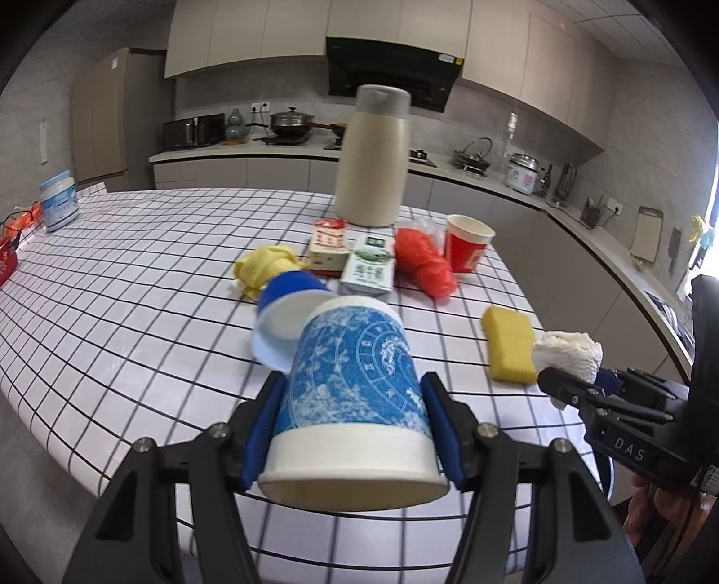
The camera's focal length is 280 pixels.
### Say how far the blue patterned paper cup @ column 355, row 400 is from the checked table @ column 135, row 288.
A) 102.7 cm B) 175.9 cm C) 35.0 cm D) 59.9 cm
C) 35.0 cm

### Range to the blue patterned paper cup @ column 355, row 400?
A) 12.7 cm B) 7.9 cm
B) 7.9 cm

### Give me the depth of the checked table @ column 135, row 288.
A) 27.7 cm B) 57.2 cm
A) 27.7 cm

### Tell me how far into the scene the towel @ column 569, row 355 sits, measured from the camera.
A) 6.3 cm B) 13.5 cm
B) 13.5 cm

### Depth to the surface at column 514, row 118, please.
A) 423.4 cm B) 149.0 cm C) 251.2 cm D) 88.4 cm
B) 149.0 cm

